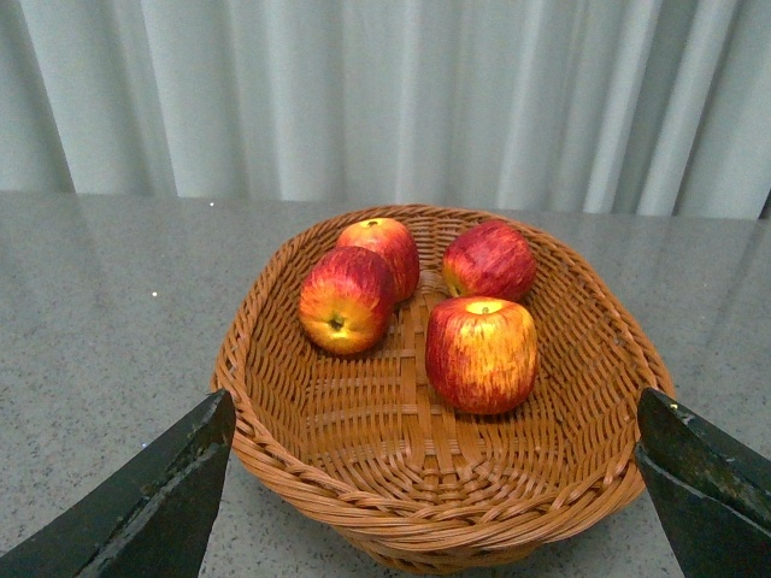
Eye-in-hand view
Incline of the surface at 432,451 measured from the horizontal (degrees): 2°
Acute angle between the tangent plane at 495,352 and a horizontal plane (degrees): 56°
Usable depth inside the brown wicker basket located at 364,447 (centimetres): 5.8 cm
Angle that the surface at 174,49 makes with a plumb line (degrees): 1°
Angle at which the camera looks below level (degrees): 29°
